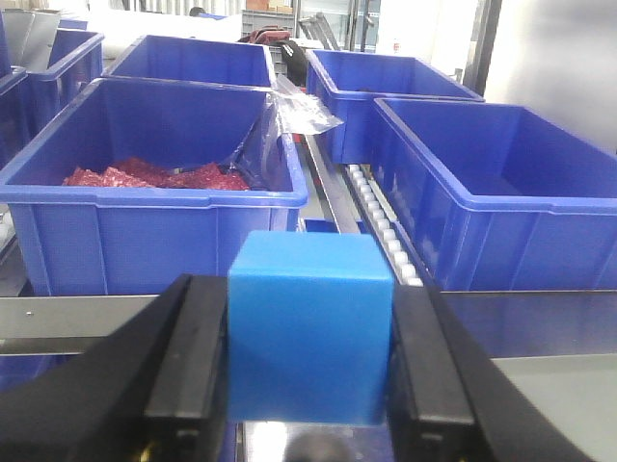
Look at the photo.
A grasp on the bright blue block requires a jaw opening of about 34 millimetres.
